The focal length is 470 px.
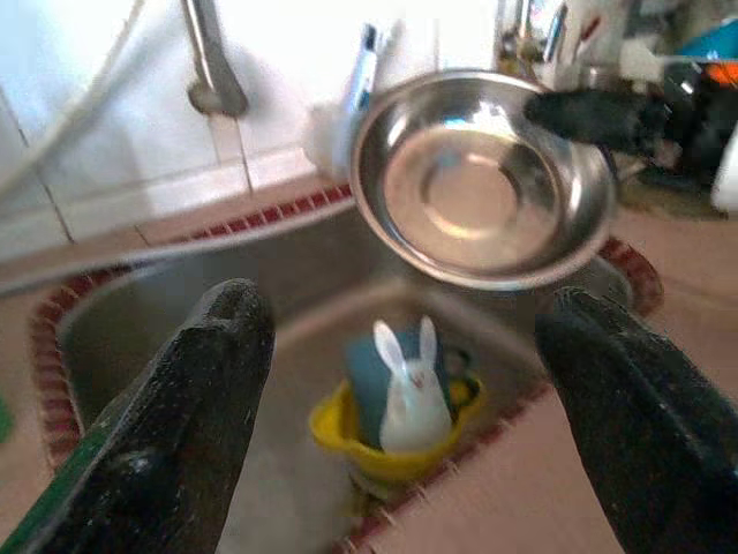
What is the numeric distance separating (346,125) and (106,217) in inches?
10.39

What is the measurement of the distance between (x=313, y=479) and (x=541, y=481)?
23.5cm

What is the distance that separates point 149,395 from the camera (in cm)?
6.3

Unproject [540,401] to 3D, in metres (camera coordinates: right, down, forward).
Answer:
(0.090, 0.069, 0.251)

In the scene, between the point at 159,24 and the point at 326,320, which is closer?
the point at 159,24

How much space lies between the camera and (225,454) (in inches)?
2.89

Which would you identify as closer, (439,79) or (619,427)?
(619,427)

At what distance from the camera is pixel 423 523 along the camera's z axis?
197 millimetres

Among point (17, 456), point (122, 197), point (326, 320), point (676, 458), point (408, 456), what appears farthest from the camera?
point (326, 320)

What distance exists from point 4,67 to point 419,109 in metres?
0.337

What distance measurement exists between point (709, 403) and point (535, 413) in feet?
0.635

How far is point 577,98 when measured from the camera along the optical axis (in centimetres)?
25.0

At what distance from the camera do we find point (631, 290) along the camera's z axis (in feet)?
1.155

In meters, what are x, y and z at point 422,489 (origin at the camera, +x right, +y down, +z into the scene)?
(0.022, 0.098, 0.211)

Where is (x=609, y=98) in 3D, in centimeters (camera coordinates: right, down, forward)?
(12.0, -8.9, 23.6)

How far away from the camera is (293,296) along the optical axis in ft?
1.719

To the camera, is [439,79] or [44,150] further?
[44,150]

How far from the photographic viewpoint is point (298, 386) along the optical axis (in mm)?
476

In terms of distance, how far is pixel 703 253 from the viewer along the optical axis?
367 millimetres

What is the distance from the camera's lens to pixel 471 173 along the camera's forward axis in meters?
0.291

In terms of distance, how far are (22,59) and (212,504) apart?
1.475ft

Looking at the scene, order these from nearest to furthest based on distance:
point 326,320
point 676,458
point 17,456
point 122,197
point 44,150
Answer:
point 676,458
point 17,456
point 44,150
point 122,197
point 326,320

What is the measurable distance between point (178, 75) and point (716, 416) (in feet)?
1.629
